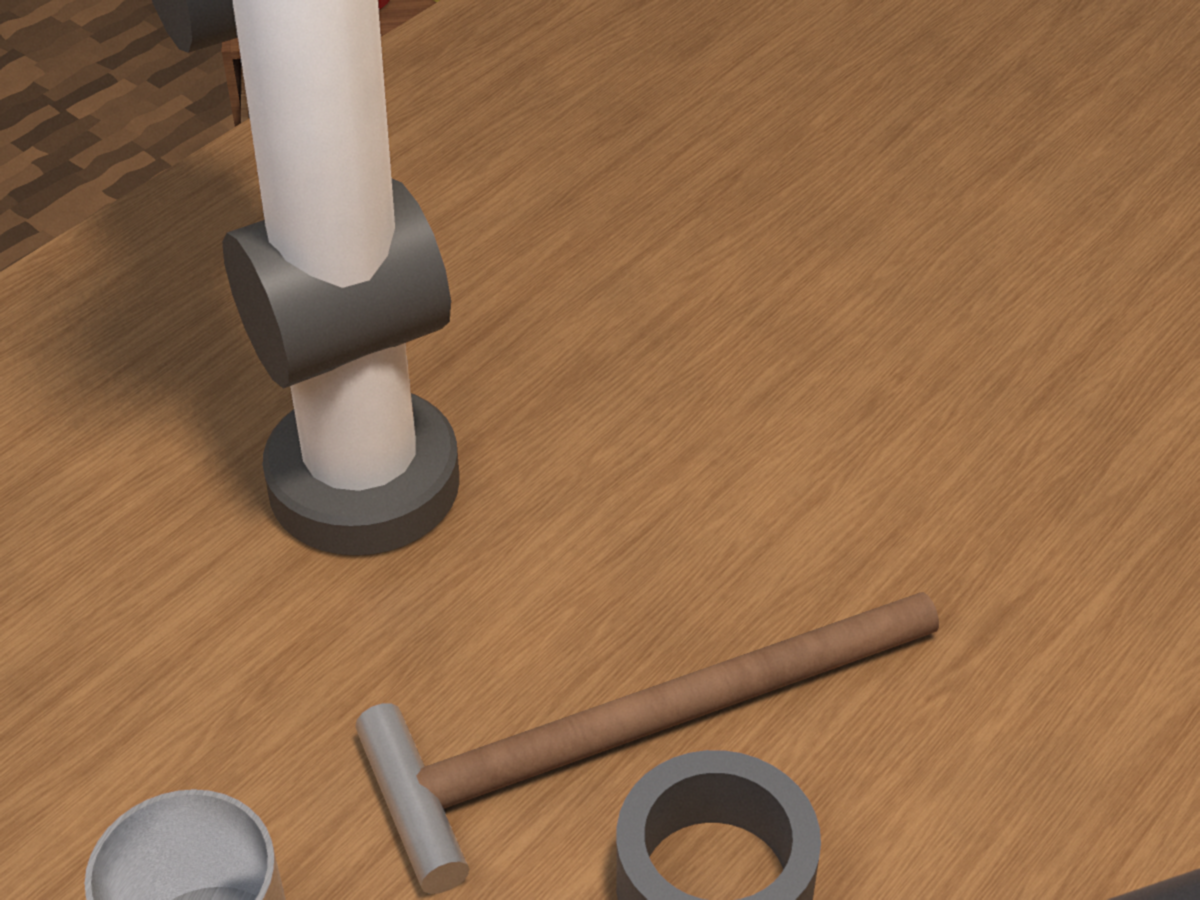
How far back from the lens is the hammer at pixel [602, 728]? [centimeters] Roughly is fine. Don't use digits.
one hundred four centimetres

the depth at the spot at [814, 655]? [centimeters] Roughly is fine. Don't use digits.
one hundred eight centimetres

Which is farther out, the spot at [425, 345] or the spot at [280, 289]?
the spot at [425, 345]

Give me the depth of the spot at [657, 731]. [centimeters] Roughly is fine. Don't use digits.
one hundred six centimetres

